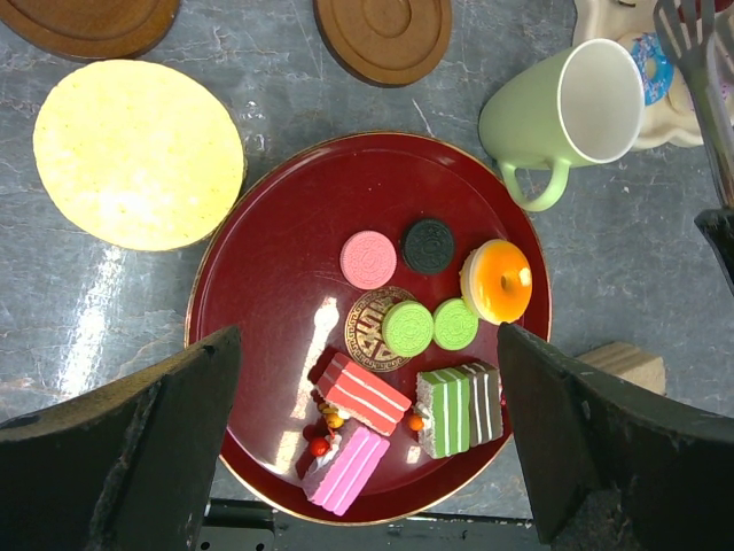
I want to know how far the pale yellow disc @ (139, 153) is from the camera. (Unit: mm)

It's 250 millimetres away.

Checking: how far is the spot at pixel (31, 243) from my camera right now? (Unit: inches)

About 10.6 inches from the camera.

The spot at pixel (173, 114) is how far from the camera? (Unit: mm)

The depth is 255 millimetres.

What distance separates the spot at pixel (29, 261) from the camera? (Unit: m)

0.269 metres from the camera.

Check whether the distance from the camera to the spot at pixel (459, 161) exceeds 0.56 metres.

No.

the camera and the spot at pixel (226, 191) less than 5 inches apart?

No.

